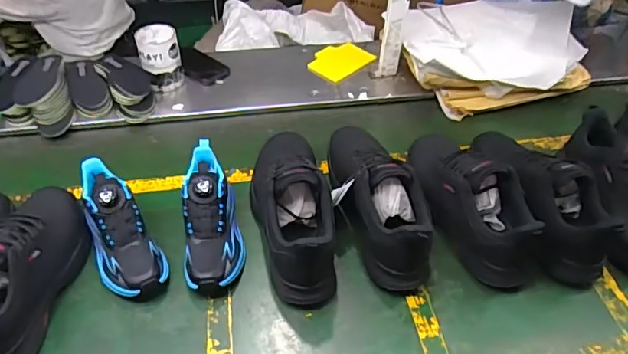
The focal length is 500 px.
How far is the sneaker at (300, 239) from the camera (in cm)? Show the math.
Edges: (273, 134), (317, 307)
Physical size across the view: about 28.7 cm
Size in the image = sqrt((317 - 273)^2 + (307 - 134)^2) = 179 px
Depth = focal length * physical size / size in the image = 500 * 28.7 / 179 = 80.2 cm
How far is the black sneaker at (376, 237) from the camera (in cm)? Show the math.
Edges: (342, 127), (417, 289)
Physical size across the view: about 29.6 cm
Size in the image = sqrt((417 - 342)^2 + (289 - 127)^2) = 179 px
Depth = focal length * physical size / size in the image = 500 * 29.6 / 179 = 82.7 cm
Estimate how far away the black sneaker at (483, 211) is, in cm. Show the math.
Edges: (438, 134), (520, 287)
Physical size across the view: about 28.9 cm
Size in the image = sqrt((520 - 438)^2 + (287 - 134)^2) = 174 px
Depth = focal length * physical size / size in the image = 500 * 28.9 / 174 = 83.0 cm
